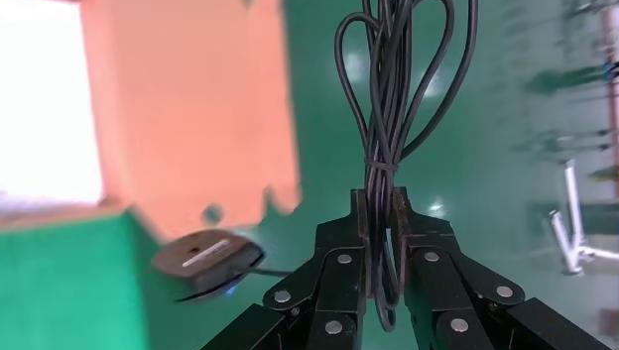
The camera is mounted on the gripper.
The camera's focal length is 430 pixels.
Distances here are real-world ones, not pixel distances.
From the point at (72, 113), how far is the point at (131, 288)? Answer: I'd say 199 mm.
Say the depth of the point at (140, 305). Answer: The depth is 512 mm.
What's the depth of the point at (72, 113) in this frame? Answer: Roughly 476 mm from the viewpoint.
